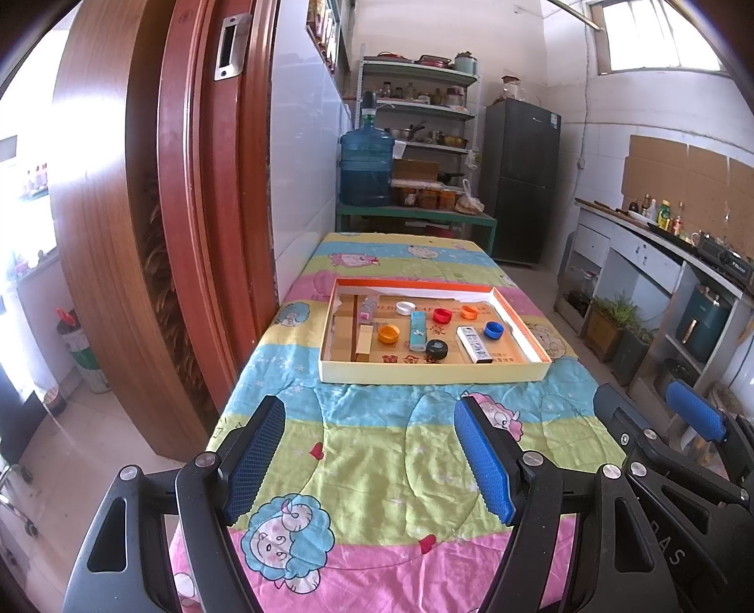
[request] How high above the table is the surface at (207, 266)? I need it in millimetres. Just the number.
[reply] 107
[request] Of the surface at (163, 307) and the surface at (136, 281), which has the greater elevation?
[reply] surface at (136, 281)
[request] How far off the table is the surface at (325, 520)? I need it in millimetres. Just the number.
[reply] 0
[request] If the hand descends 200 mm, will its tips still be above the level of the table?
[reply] No.
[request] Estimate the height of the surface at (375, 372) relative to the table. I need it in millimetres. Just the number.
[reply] 19
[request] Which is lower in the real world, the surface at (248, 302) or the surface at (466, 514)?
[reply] surface at (466, 514)
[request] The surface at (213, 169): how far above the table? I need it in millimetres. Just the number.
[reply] 241
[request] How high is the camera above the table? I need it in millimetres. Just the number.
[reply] 242
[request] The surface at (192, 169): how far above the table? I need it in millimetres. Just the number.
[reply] 246
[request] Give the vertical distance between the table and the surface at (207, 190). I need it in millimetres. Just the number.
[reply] 214
